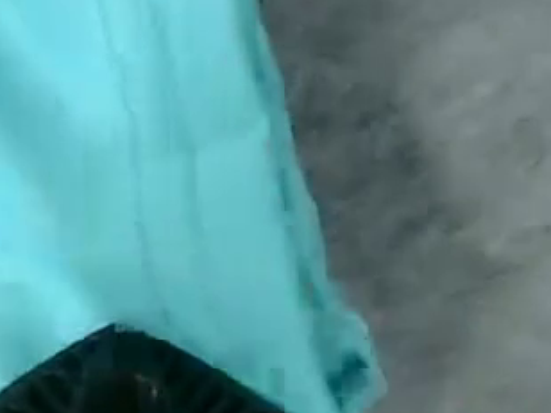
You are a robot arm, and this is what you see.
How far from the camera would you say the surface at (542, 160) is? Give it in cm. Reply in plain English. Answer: The camera sees the surface at (542, 160) at a depth of 15.4cm.
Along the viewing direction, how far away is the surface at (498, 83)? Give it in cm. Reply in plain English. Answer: From the viewpoint of this photo, the surface at (498, 83) is 14.9cm away.
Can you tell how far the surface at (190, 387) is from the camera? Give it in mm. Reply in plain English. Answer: The depth of the surface at (190, 387) is 116mm.
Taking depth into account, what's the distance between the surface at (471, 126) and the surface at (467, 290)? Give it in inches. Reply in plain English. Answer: Going straight from the surface at (471, 126) to the surface at (467, 290) covers 1.3in.
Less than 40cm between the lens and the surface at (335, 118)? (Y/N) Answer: Y
